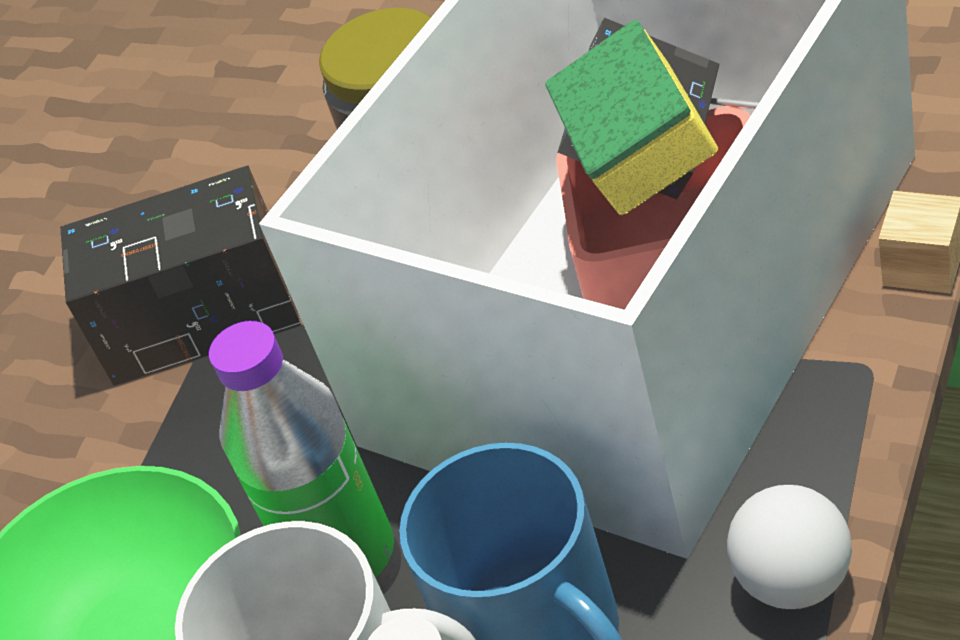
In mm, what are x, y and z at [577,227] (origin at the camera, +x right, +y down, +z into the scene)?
(53, -50, 932)

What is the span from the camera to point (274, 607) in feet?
2.648

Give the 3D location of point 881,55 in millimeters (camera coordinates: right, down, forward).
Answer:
(210, -138, 903)

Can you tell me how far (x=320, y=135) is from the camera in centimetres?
113.1

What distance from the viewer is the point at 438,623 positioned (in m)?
0.740

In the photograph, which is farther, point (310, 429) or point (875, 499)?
point (875, 499)

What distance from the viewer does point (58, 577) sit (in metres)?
0.903

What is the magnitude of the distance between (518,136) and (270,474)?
0.296m

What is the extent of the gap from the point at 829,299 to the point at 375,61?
28.7cm

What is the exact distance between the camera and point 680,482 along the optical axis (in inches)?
31.85

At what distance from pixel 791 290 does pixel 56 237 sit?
1.639ft

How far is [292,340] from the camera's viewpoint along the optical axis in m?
1.006

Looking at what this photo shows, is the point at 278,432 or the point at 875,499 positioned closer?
the point at 278,432

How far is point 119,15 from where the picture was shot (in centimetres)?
128.2

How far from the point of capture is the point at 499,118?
970mm

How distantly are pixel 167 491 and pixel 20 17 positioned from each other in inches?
21.81

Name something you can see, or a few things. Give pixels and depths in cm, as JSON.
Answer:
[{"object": "sponge", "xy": [629, 118], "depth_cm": 83.5}, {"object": "ball", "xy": [789, 546], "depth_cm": 77.1}]
